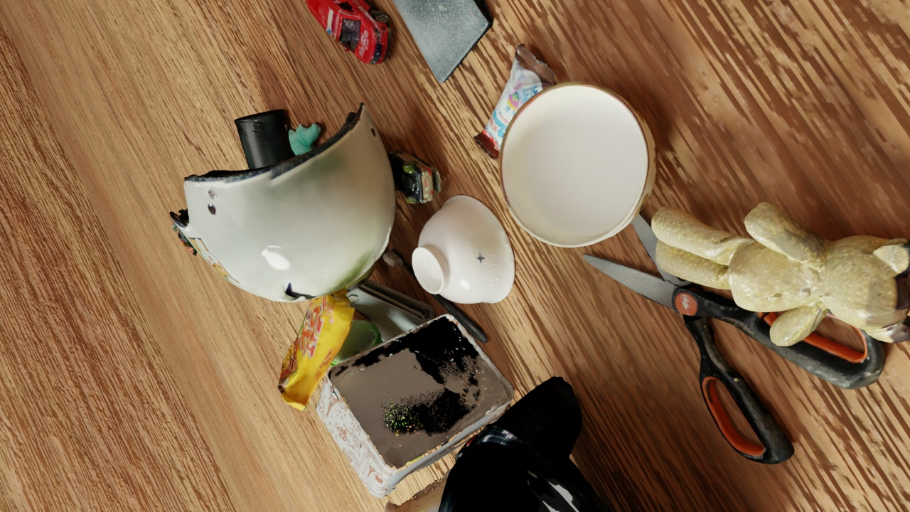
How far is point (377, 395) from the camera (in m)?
0.791
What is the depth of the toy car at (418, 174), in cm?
68.6
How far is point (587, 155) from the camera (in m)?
0.439
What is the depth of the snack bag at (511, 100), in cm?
54.2
